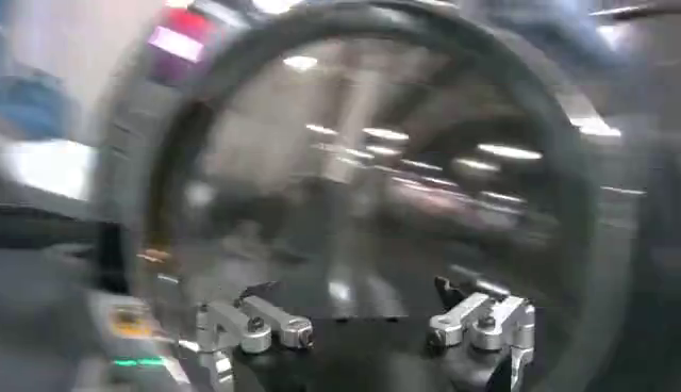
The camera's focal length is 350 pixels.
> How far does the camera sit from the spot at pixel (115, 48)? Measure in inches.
The camera is 104.2 inches from the spot at pixel (115, 48).
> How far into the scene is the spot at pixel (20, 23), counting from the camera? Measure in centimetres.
The camera is 236.7 centimetres from the spot at pixel (20, 23).
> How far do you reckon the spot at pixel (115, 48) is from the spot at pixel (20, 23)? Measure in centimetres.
~53.6 centimetres
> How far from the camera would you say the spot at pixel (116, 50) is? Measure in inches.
Estimated at 104.4 inches.
